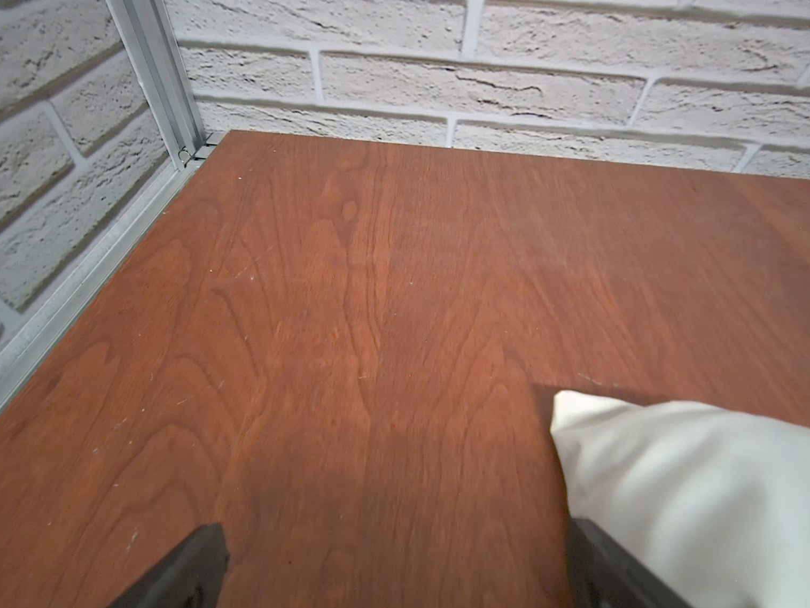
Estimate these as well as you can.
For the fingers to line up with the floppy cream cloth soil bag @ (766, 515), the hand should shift eleven centimetres right.
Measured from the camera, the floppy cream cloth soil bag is eleven centimetres away.
